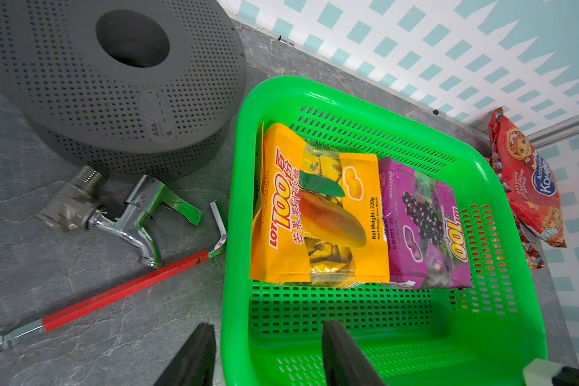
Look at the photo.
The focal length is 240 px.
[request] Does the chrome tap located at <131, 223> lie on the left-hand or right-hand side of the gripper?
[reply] left
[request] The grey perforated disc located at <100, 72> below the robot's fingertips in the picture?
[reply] no
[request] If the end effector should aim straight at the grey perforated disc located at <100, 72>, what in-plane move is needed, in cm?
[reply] left by 12.8 centimeters, up by 9.1 centimeters
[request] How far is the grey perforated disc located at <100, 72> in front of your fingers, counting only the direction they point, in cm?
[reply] around 14.4 centimeters
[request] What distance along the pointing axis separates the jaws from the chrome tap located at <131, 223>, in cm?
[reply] around 11.1 centimeters
